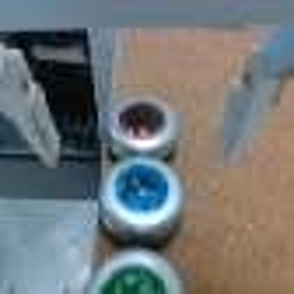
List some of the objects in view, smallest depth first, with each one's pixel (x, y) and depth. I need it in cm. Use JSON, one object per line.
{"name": "silver green round tin", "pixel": [131, 271], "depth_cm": 24.8}
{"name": "silver green round tin", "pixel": [141, 201], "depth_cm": 28.4}
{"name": "silver green round tin", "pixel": [145, 124], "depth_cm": 33.5}
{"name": "black keyboard", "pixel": [68, 89], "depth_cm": 176.1}

